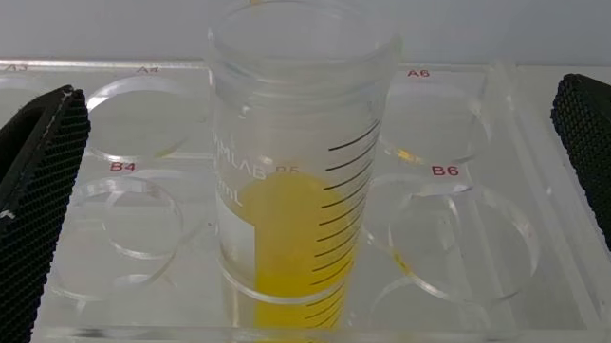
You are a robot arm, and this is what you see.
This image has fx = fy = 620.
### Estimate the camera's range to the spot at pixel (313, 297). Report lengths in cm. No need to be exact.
approximately 12 cm

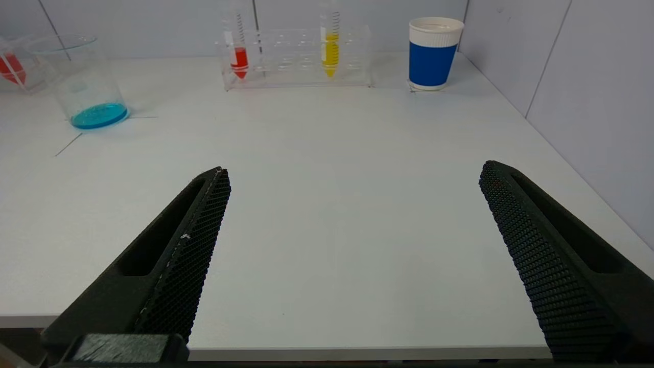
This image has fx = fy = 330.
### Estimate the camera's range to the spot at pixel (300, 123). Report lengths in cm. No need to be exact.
approximately 44 cm

